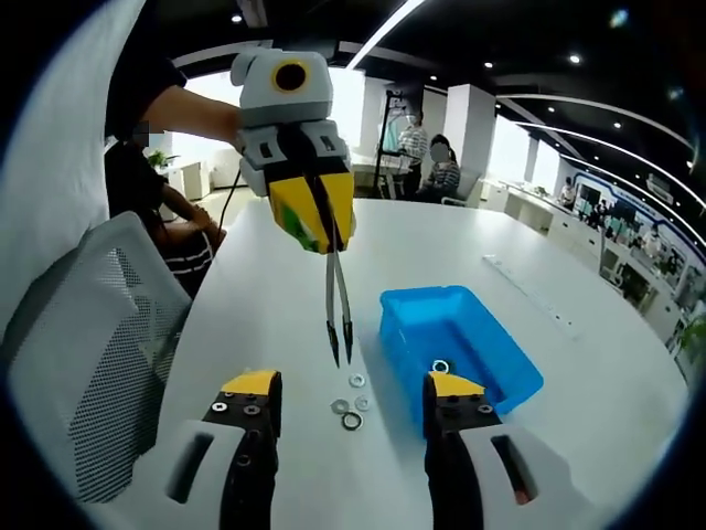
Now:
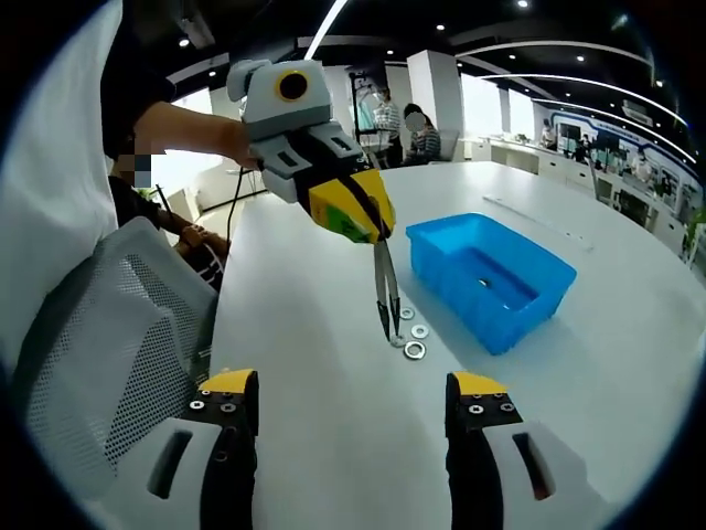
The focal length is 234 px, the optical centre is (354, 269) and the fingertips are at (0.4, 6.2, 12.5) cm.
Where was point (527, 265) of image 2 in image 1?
[498, 357]
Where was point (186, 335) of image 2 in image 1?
[156, 333]
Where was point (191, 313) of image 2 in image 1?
[163, 312]
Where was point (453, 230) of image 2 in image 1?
[433, 301]
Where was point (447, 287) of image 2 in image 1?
[405, 365]
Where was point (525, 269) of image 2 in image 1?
[495, 361]
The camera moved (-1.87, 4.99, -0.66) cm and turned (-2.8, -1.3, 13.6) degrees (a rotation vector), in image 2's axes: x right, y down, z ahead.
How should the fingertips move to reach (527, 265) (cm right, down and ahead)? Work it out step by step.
Same point in image 1: (498, 357)
Lens distortion: too large to triangulate
Depth ≈ 21.2 cm
Right of the camera ≈ 19.7 cm
Down from the camera ≈ -0.5 cm
Offset = (right, down, depth) - fingertips = (19.7, -0.5, 21.2) - (0.4, 6.2, 12.5) = (19.3, -6.7, 8.7) cm
Between the fingers? no
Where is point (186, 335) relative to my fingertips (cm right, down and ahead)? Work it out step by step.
Same point in image 1: (156, 333)
Lens distortion: too large to triangulate
Depth ≈ 21.1 cm
Right of the camera ≈ -19.3 cm
Down from the camera ≈ 7.5 cm
Offset = (right, down, depth) - fingertips = (-19.3, 7.5, 21.1) - (0.4, 6.2, 12.5) = (-19.7, 1.3, 8.6) cm
Between the fingers? no
